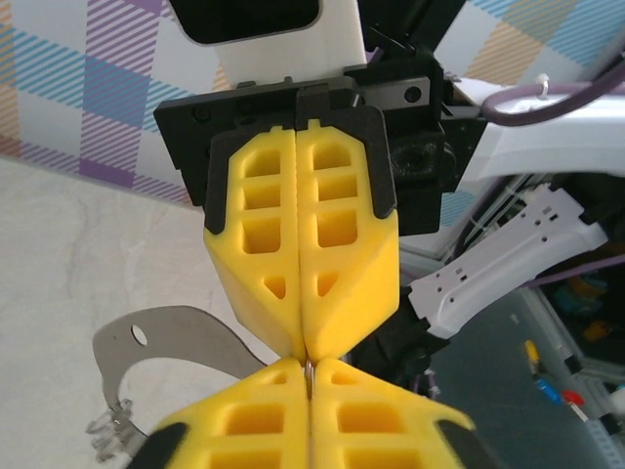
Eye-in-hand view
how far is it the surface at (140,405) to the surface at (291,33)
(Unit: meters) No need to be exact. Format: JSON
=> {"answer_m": 0.40}
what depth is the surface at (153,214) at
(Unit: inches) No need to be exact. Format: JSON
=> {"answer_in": 23}
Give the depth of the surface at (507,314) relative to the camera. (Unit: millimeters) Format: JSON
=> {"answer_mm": 794}
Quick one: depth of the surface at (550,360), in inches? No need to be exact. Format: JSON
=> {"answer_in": 29}
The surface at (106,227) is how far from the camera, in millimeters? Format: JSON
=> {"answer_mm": 540}
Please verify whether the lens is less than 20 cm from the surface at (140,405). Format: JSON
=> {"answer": false}
